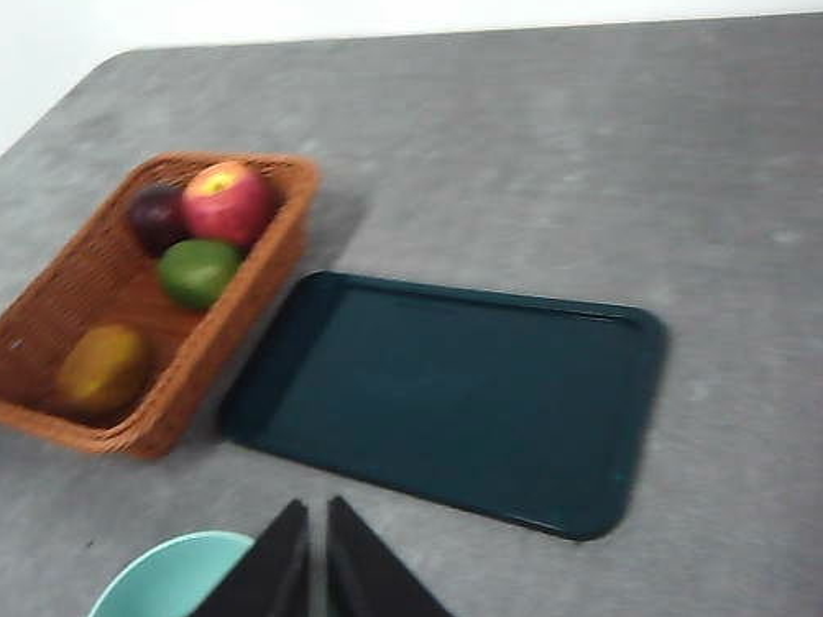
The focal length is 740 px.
Depth estimate for the dark purple fruit located at [156, 207], please.
roughly 0.598 m
What is the real-world size of the dark green tray located at [491, 404] at its longest?
roughly 0.265 m
Say the depth of the dark green tray located at [491, 404].
roughly 0.456 m
